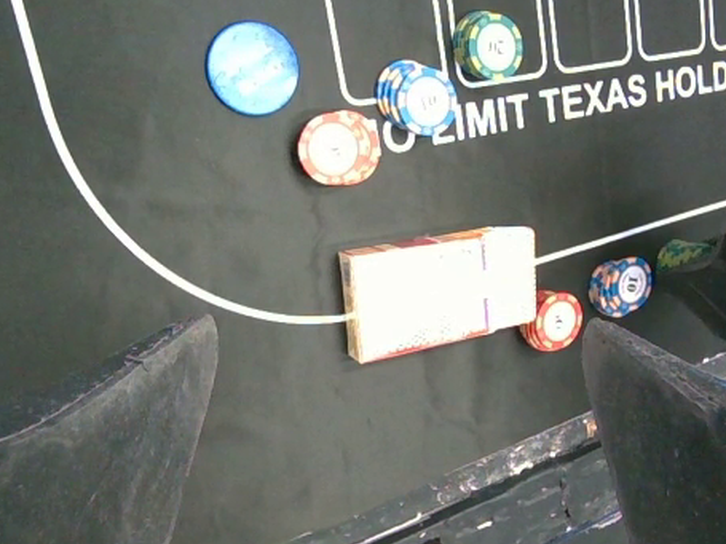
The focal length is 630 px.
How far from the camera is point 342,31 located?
0.36m

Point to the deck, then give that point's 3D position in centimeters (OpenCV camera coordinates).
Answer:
(437, 287), at (4.6, 1.0, 38.2)

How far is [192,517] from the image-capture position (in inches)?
14.54

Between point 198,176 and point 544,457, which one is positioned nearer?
point 198,176

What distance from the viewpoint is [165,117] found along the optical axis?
328 millimetres

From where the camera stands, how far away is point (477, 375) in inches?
16.97

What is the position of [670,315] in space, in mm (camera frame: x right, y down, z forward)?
(253, 36, 498)

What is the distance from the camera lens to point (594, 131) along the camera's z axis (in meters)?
0.44

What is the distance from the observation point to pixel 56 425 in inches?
3.41

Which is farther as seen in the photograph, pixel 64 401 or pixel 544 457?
pixel 544 457

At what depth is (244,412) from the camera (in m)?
0.37

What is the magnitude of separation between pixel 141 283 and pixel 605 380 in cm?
27.0

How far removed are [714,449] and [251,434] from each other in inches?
12.59

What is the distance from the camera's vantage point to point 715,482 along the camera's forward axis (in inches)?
3.34

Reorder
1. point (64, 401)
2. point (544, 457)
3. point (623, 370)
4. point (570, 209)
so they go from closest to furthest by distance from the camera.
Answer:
point (64, 401)
point (623, 370)
point (570, 209)
point (544, 457)

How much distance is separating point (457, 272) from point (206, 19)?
0.20 meters

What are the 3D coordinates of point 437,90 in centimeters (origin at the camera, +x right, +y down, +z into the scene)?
(4.5, -10.9, 36.9)

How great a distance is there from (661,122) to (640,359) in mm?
414
